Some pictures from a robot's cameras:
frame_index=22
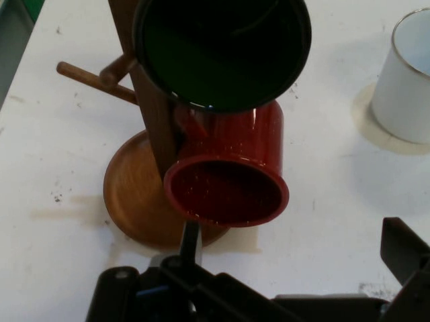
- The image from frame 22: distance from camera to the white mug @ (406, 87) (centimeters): 38.9
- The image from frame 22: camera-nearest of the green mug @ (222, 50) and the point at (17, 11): green mug @ (222, 50)
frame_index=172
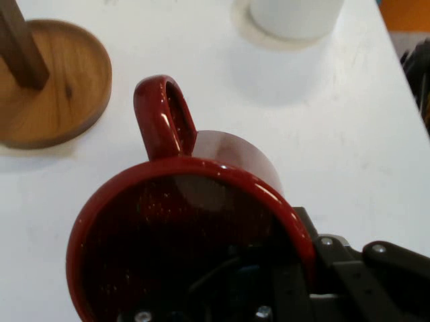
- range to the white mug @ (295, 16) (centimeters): 40.9
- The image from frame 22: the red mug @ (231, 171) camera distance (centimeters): 38.2
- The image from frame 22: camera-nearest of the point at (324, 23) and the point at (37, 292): point at (37, 292)
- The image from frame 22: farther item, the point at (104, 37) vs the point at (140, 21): point at (104, 37)
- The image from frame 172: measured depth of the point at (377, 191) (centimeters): 35.8
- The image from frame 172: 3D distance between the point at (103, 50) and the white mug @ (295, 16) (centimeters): 19.4
